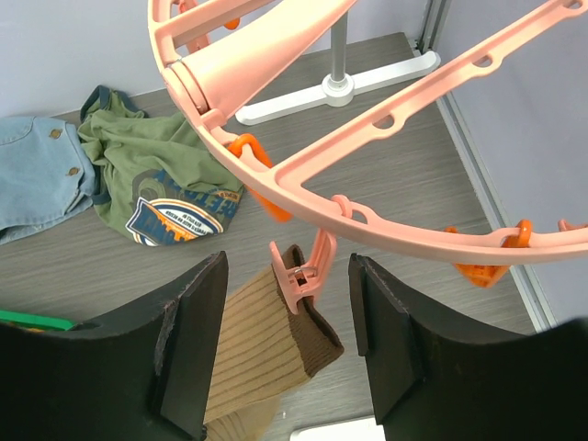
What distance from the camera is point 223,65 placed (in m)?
0.159

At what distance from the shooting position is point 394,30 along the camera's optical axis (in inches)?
27.14

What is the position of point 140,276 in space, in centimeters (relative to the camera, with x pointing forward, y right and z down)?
(56.6, -24.5, 8.8)

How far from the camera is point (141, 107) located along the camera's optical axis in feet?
2.268

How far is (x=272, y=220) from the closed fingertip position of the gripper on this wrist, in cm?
42.9

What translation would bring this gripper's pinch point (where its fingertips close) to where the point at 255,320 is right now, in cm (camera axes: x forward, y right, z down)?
(6.2, -2.0, 4.1)

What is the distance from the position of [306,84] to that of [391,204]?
11.13 inches

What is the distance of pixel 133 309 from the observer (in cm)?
8.7

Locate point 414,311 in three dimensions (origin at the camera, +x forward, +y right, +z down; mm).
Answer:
(86, 29, 22)

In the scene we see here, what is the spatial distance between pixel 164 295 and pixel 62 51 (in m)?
0.681

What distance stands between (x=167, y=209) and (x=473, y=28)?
0.548 m

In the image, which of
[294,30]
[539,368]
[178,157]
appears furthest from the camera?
[178,157]

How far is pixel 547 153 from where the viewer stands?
452mm

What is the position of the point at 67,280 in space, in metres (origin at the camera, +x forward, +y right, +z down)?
(0.576, -0.368, 0.098)

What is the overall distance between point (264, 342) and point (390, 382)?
0.397 feet

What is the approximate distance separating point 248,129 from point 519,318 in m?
0.515

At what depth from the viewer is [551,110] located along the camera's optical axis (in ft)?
1.413

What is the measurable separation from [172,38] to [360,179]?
0.439 m

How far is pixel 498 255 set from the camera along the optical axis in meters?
0.130

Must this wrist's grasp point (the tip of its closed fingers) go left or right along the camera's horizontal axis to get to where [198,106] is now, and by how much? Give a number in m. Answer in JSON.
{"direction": "left", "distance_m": 0.040}

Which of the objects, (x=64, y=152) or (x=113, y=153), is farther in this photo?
(x=64, y=152)

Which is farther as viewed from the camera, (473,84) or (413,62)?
(413,62)

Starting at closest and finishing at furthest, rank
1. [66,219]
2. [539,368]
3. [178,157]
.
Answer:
[539,368]
[178,157]
[66,219]

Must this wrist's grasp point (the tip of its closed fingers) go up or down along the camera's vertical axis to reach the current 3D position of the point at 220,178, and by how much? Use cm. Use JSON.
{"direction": "up", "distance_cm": 8.1}

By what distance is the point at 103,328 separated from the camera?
2.79 inches

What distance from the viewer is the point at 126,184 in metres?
0.552

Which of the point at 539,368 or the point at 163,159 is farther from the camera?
the point at 163,159
